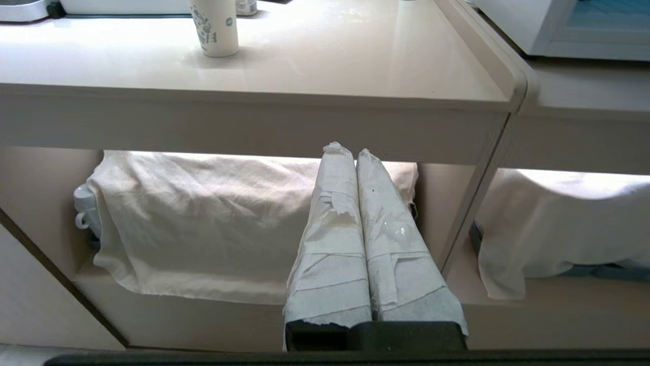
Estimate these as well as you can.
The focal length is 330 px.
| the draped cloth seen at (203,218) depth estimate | 73.0 centimetres |
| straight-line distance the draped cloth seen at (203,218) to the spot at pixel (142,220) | 14.3 centimetres |
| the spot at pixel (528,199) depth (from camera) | 68.5 centimetres |
